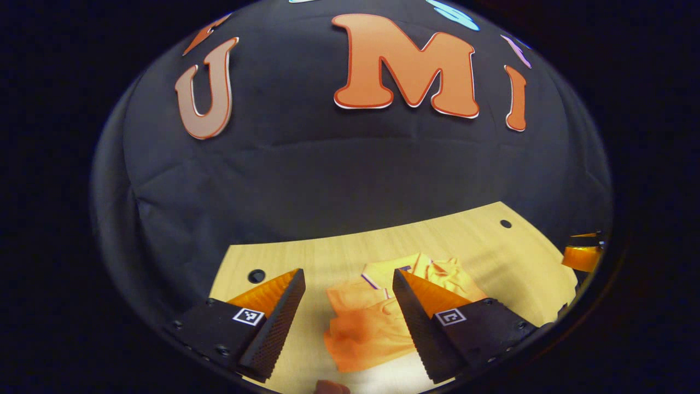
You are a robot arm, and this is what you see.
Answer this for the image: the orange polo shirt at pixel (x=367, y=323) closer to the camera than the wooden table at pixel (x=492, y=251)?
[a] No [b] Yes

b

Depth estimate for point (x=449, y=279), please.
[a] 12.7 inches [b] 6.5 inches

a

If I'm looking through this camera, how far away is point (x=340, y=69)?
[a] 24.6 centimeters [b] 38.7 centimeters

a

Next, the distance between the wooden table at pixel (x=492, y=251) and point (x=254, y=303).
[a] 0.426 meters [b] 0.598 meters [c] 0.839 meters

b

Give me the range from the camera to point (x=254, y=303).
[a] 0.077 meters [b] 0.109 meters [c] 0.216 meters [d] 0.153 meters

a

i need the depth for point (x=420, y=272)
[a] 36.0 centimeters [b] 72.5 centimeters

a

